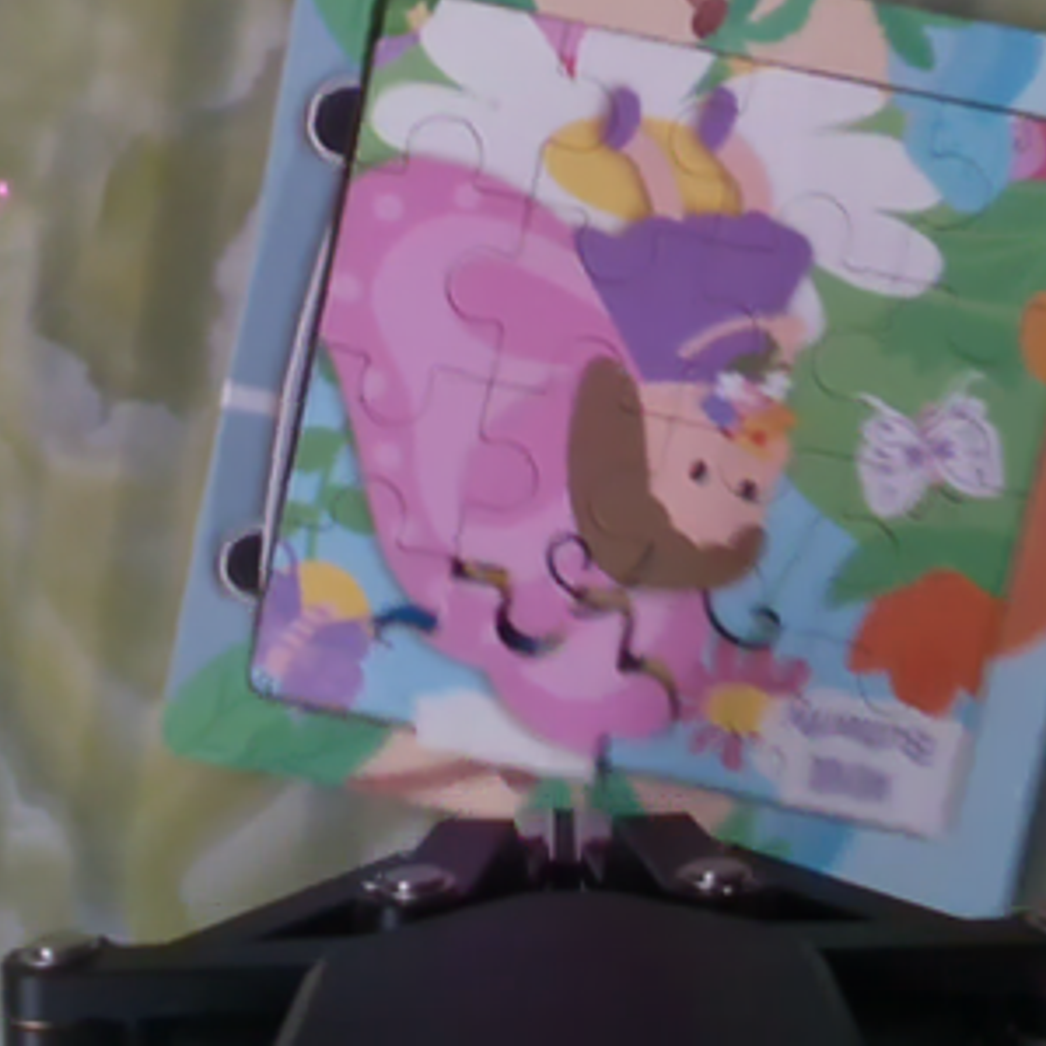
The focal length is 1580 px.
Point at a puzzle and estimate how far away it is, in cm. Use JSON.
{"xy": [690, 362], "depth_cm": 26.3}
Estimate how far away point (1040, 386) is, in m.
0.26
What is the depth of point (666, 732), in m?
0.27
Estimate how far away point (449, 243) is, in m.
0.26
